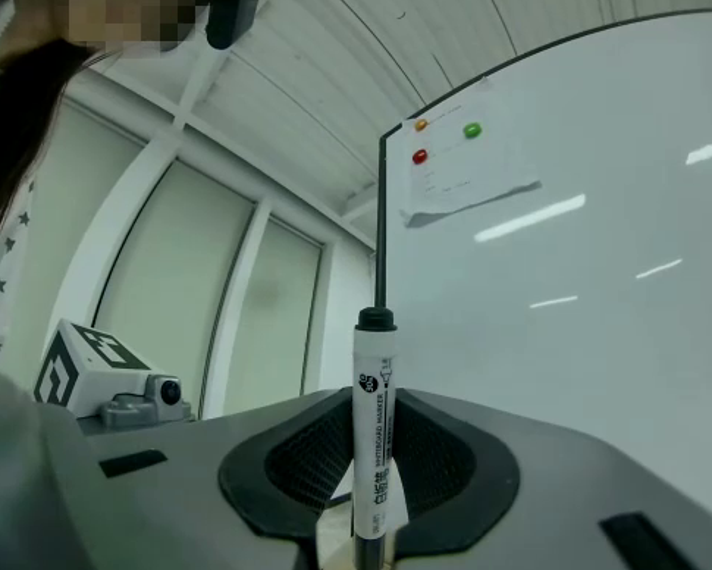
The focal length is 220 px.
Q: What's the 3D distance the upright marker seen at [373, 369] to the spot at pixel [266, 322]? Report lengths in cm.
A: I get 190.2 centimeters.
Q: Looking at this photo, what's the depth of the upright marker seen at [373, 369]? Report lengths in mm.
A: 84 millimeters, roughly.
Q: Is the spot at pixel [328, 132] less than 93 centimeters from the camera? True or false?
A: false
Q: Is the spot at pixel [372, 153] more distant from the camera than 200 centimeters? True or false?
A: false
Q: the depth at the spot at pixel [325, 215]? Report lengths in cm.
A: Roughly 219.3 centimeters from the viewpoint.
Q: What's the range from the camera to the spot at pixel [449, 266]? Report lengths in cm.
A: I'd estimate 24.7 centimeters.
